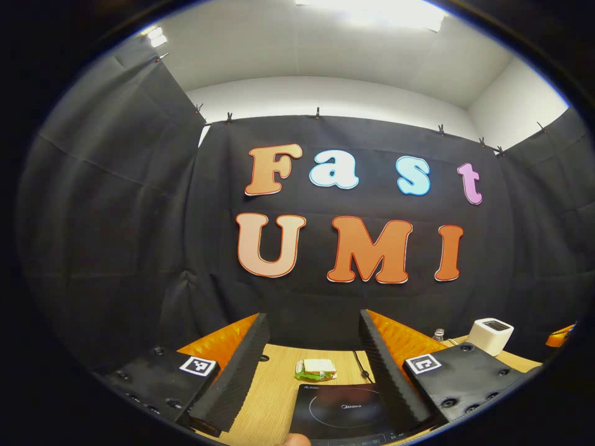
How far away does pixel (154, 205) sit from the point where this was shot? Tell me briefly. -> About 74 centimetres from the camera.
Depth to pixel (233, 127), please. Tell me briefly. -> 101 centimetres, roughly.
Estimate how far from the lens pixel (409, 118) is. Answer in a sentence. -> It's 103 centimetres away.
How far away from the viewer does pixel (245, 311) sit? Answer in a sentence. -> I'd estimate 80 centimetres.
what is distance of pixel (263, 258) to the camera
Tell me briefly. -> Estimated at 83 centimetres.
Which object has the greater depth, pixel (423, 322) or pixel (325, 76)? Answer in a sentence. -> Pixel (325, 76) is further away.
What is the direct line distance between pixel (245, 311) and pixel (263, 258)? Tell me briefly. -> roughly 30 centimetres
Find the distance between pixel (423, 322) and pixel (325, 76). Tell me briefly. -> Roughly 205 centimetres in a straight line.
